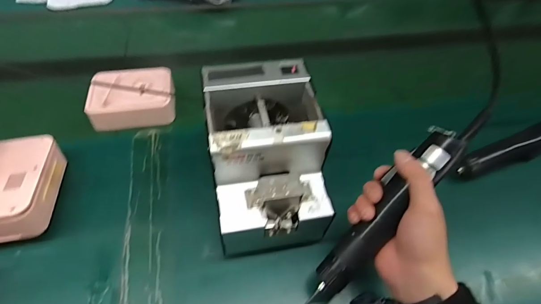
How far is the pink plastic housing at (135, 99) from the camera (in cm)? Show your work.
Edge pixels: (84, 105), (175, 99)
Real size ~ 15.1 cm
Size in pixels = sqrt((175 - 84)**2 + (105 - 99)**2) = 91 px
Focal length ~ 320 px
Distance from the camera = focal length * real size / size in pixels = 320 * 15.1 / 91 = 53.1 cm
